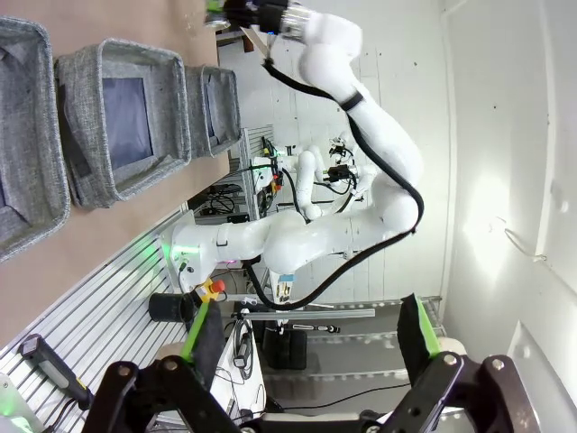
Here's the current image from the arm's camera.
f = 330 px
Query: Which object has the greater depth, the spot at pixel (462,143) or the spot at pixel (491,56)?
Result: The spot at pixel (462,143).
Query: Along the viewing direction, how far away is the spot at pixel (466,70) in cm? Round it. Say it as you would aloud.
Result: Two hundred sixty-five centimetres.
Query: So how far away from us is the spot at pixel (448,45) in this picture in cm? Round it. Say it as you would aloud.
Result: Two hundred ninety-three centimetres.
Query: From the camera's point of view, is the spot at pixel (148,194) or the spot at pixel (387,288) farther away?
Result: The spot at pixel (387,288).
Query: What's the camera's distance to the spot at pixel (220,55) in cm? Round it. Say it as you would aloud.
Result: Three hundred thirty-four centimetres.
